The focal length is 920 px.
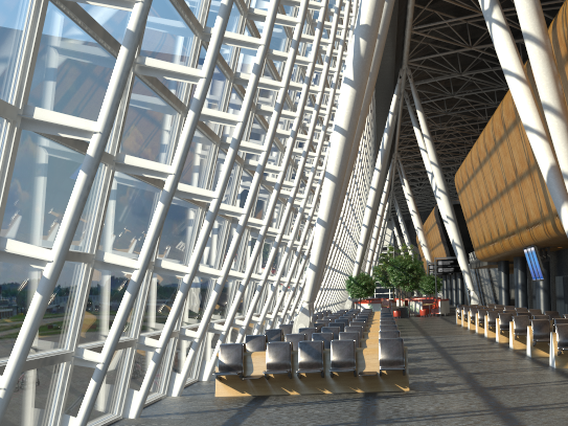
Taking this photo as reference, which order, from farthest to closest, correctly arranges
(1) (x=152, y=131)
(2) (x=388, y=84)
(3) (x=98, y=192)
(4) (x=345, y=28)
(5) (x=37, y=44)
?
(2) (x=388, y=84), (4) (x=345, y=28), (1) (x=152, y=131), (3) (x=98, y=192), (5) (x=37, y=44)

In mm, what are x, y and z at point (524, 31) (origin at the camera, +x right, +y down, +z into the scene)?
(5625, -4208, 21753)

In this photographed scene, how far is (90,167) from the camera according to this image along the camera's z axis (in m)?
7.73

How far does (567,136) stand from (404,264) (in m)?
33.4

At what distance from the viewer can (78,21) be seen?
8901 mm

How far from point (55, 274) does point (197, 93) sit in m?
3.44

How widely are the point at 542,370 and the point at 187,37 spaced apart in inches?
381

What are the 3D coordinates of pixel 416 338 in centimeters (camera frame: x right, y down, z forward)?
(451, 426, 3090)

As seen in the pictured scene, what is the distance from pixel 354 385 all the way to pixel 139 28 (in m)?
8.87

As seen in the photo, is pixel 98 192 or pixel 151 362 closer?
pixel 98 192

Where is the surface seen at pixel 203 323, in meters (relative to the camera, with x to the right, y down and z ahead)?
(-1.37, 1.89, 15.68)

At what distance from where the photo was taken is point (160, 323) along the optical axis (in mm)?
14602

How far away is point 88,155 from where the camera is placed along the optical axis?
7.74 metres

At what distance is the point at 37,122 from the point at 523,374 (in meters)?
11.9

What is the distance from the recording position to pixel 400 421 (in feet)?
37.9

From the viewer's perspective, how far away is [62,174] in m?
9.24

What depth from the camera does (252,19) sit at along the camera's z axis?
633 inches

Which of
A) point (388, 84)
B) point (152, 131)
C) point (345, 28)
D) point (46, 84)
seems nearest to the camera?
point (46, 84)

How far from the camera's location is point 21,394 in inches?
364

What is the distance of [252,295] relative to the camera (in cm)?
2378

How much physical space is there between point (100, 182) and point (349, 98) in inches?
493

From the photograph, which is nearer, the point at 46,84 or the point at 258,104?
the point at 46,84

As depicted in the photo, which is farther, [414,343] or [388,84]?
[388,84]
